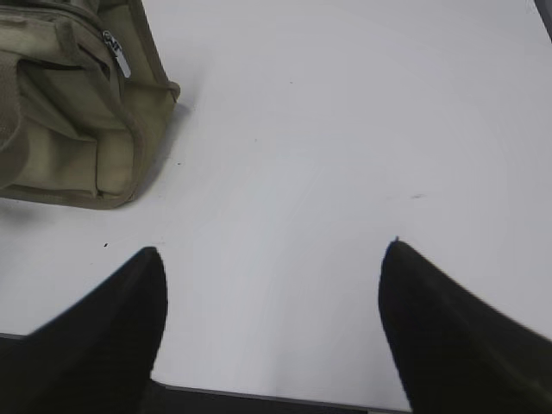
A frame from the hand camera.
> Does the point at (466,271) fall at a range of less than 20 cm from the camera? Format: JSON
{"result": false}
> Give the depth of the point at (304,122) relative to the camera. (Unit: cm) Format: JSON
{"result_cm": 40.0}
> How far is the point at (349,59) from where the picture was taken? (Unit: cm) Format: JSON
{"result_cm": 43.9}
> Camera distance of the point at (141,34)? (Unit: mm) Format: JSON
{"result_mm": 325}
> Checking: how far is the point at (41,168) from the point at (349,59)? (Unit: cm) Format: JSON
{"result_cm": 30.2}
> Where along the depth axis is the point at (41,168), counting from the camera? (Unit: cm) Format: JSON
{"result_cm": 31.3}
